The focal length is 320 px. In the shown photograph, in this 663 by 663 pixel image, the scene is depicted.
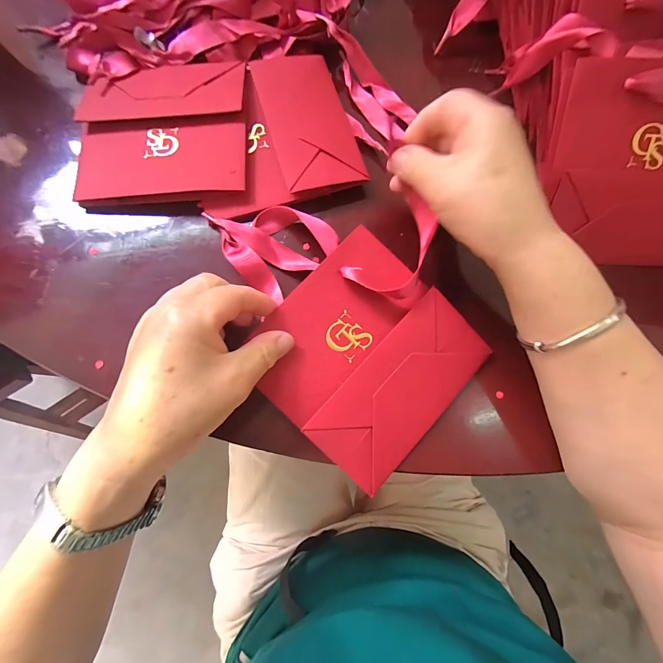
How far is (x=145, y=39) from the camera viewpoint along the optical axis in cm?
29.1

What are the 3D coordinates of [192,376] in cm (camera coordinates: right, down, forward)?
(-7.1, 2.3, 16.2)

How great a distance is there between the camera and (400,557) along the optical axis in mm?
371

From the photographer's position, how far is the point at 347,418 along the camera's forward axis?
0.21m

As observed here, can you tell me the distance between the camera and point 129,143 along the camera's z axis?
0.26m

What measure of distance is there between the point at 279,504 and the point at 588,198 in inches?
16.26

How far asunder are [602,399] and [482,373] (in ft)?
0.25

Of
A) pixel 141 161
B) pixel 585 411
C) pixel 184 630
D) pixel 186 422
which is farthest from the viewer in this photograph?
pixel 184 630

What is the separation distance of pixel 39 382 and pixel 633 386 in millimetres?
853

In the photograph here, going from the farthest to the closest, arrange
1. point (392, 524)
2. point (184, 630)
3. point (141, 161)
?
1. point (184, 630)
2. point (392, 524)
3. point (141, 161)

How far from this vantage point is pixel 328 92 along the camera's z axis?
285 mm

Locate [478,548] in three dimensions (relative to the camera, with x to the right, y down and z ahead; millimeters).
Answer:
(179, 264, 385)

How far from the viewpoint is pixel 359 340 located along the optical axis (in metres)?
0.23

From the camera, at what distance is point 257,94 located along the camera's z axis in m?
0.28

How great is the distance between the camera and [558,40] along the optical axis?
0.774ft

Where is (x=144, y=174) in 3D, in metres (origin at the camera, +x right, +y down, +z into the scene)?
(-0.155, -0.130, 0.262)

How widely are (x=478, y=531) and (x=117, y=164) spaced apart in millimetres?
546

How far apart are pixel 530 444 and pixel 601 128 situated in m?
0.24

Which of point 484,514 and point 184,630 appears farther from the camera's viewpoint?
point 184,630

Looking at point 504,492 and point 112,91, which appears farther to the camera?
point 504,492

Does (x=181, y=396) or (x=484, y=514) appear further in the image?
(x=484, y=514)

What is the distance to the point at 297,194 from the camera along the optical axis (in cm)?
25.8

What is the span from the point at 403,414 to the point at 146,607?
1.25 m
